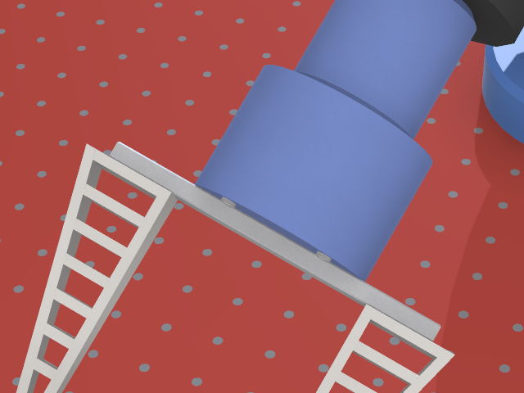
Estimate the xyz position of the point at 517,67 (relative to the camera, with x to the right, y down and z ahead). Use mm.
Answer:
(139, -70, 817)

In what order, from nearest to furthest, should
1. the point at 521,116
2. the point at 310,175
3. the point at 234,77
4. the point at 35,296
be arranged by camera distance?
the point at 310,175 → the point at 35,296 → the point at 521,116 → the point at 234,77

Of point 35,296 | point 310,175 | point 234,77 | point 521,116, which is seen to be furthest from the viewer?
point 234,77

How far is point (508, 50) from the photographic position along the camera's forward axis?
2.718ft

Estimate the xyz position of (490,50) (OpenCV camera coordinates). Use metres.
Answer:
(0.126, -0.081, 0.831)

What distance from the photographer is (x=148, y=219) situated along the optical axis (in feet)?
1.575

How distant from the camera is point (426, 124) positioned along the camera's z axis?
83.9 centimetres

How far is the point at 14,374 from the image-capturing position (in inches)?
28.26

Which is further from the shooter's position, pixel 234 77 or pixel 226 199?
pixel 234 77

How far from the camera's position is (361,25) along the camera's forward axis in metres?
0.474

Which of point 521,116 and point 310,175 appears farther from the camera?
point 521,116

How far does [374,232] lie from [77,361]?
0.104 m

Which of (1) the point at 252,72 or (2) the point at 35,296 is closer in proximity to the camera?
(2) the point at 35,296

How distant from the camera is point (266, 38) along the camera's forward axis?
90.0 cm

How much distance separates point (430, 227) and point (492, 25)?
0.300m

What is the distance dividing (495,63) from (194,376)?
0.249 m

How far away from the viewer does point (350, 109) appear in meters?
0.460

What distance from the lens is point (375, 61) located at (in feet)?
1.543

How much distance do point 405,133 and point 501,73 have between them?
364 mm

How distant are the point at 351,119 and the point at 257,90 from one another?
0.117 ft

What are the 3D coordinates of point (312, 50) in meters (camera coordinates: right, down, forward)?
(0.016, -0.047, 0.483)

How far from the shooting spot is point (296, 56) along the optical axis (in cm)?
88.7

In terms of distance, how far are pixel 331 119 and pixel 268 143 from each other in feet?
0.068
